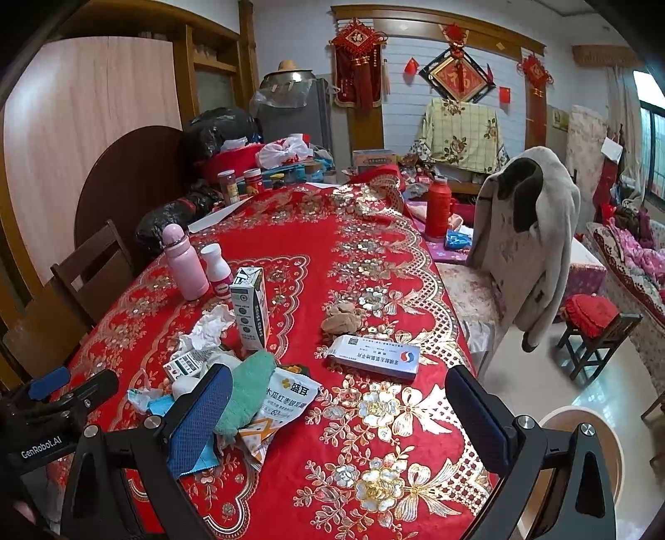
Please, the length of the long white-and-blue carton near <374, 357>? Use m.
Looks like 0.125 metres.
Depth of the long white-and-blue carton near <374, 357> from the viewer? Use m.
About 0.327 metres.
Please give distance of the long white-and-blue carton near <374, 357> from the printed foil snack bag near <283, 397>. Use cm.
About 12.8 centimetres, straight-line.
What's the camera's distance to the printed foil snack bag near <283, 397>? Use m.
The printed foil snack bag near <283, 397> sits about 0.290 metres away.
